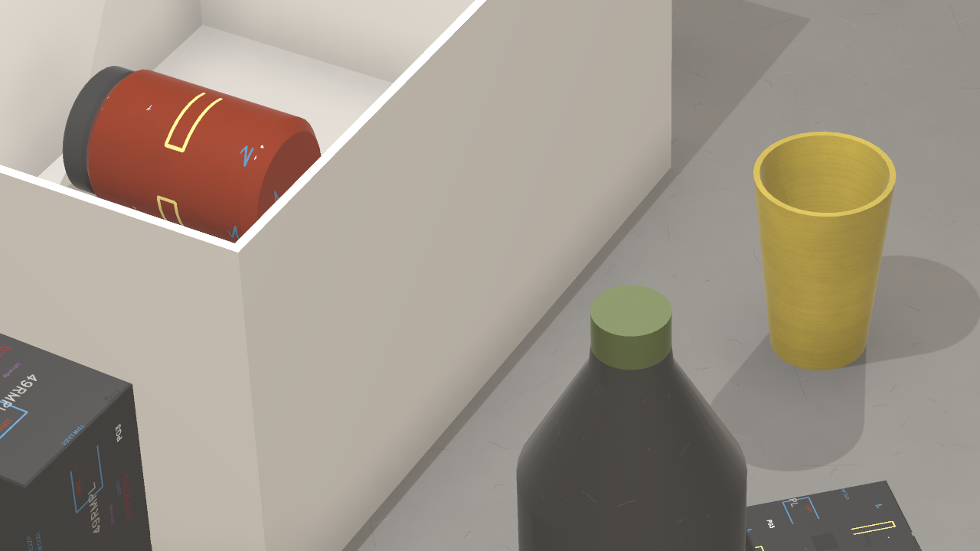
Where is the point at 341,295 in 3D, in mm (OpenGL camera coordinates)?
(-67, -9, -1577)

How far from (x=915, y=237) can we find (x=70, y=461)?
589mm

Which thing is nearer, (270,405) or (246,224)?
(270,405)

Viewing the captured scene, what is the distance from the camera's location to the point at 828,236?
5.531ft

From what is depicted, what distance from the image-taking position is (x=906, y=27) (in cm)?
198.2

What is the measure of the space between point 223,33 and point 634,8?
0.31m

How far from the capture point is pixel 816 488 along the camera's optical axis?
5.516 ft

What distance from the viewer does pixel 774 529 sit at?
155.3 centimetres

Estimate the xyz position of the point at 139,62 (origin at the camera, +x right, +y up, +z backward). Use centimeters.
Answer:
(-19.4, 11.8, -194.9)

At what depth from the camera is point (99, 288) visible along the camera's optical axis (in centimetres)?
153.9

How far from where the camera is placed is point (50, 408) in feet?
4.63

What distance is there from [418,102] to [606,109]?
215 mm

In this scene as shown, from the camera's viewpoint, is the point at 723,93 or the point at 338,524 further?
the point at 723,93

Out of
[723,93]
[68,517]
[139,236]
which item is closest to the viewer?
[68,517]

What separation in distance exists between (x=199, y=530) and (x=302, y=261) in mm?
148

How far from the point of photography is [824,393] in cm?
173.6

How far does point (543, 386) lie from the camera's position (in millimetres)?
1746
